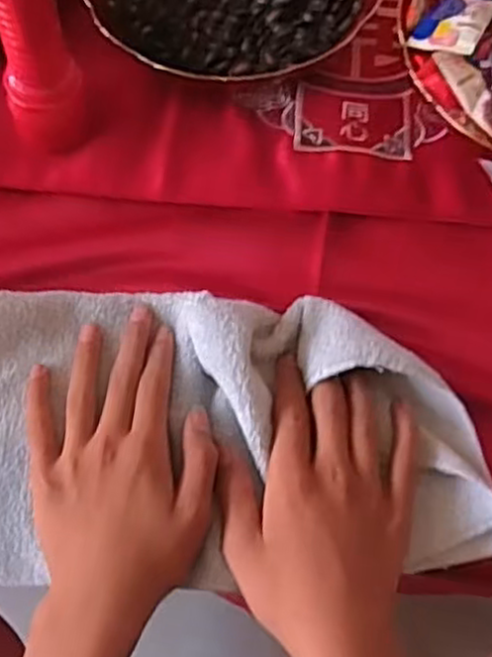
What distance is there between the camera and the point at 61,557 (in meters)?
0.359

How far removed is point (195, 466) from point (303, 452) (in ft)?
0.192

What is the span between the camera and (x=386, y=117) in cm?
50.3

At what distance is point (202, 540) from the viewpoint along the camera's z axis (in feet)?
1.230

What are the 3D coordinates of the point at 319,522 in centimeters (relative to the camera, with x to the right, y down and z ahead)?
(3.7, 9.9, 36.1)

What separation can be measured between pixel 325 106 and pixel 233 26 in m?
0.084

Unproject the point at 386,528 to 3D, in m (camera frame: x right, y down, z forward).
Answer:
(0.072, 0.104, 0.373)

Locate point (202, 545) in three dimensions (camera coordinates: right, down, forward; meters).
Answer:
(-0.023, 0.116, 0.375)

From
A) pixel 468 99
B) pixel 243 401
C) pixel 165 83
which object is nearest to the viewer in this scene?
pixel 243 401

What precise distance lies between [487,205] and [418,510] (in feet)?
0.661

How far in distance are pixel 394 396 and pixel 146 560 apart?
6.73 inches

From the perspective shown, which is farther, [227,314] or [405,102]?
[405,102]

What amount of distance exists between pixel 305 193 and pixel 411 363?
0.446 feet

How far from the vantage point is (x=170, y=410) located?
401 mm

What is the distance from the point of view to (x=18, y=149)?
1.568 ft

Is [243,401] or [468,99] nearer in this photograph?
[243,401]

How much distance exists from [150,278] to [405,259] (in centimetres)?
15.9

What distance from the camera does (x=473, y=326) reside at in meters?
0.453

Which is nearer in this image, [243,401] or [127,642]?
[127,642]

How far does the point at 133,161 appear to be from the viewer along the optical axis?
0.481 metres

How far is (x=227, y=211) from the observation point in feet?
1.536

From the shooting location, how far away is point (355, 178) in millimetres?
478

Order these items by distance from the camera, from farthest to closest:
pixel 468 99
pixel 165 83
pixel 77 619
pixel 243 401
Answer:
pixel 165 83
pixel 468 99
pixel 243 401
pixel 77 619
